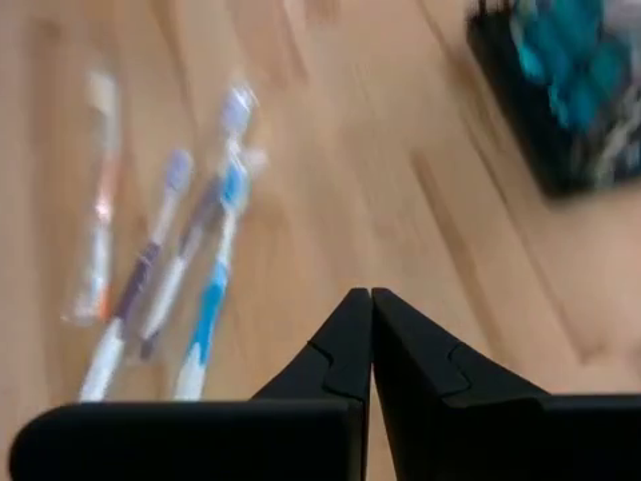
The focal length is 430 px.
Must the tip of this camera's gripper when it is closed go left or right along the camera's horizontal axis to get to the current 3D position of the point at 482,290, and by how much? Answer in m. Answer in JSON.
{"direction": "right", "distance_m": 0.079}

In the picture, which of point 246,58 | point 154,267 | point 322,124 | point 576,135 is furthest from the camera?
point 246,58

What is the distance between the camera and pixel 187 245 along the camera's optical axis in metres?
0.28

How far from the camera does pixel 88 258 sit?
11.09 inches

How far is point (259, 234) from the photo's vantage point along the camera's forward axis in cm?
27.3

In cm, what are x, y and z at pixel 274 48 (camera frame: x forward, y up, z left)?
(32.8, 14.5, 3.5)

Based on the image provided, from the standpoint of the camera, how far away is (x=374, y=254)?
0.26 m

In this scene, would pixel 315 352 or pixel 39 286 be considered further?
pixel 39 286

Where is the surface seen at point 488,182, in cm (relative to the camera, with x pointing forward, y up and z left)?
(26.7, 3.6, -10.5)

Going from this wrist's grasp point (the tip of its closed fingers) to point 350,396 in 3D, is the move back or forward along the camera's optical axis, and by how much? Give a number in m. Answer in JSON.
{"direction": "back", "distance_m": 0.050}

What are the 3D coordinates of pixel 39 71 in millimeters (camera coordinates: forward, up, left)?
(348, 134, 223)

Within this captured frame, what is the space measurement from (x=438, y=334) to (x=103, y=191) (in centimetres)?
28.3

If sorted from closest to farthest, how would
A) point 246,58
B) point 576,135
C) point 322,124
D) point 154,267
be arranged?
point 576,135, point 154,267, point 322,124, point 246,58

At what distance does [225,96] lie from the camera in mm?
317

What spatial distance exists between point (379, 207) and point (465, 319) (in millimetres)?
83

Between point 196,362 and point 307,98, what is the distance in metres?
0.19

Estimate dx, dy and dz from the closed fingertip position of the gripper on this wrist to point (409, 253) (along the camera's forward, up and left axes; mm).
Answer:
(149, 10, -39)

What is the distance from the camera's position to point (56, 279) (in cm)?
27.9

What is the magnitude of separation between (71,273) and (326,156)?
0.585ft

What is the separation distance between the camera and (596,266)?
0.24 m

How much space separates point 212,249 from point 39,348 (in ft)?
0.39

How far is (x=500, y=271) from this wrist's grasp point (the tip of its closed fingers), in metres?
0.17

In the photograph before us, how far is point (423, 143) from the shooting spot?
0.28 m

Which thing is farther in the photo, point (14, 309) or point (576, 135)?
point (14, 309)

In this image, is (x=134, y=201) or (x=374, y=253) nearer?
(x=374, y=253)

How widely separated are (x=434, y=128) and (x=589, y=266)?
12.6 cm

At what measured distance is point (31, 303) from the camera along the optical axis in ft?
0.90
